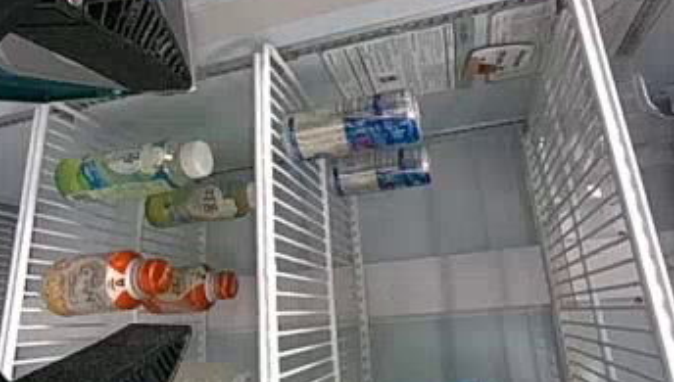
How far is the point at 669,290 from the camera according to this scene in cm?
27.1

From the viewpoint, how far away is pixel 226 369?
548 mm

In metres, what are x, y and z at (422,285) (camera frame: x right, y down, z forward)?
(0.130, 0.144, 0.643)

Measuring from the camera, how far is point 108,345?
0.143m

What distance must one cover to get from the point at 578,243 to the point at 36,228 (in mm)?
581

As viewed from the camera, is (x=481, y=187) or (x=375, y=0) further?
(x=481, y=187)

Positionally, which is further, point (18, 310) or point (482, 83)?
point (482, 83)

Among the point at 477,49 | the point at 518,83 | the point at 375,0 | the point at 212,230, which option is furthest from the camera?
the point at 212,230

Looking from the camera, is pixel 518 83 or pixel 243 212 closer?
pixel 518 83

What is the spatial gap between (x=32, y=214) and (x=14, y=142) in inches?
7.73

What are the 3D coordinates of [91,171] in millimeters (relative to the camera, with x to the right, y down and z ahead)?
(-276, -22, 482)

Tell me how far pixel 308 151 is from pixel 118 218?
343mm

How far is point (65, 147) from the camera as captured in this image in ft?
1.767

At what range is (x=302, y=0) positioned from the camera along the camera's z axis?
1.296ft

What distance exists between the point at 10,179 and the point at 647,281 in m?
0.858

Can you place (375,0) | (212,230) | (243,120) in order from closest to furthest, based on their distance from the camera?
(375,0) → (243,120) → (212,230)

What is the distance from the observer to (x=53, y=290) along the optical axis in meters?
0.445

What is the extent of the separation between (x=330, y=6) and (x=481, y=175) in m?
0.388

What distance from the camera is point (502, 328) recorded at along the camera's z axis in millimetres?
610

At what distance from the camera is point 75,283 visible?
1.445 ft

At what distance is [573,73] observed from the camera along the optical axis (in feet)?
1.276

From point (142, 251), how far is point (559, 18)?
59.7cm

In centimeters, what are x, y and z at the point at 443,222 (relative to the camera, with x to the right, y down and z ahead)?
(16.9, 5.0, 67.1)
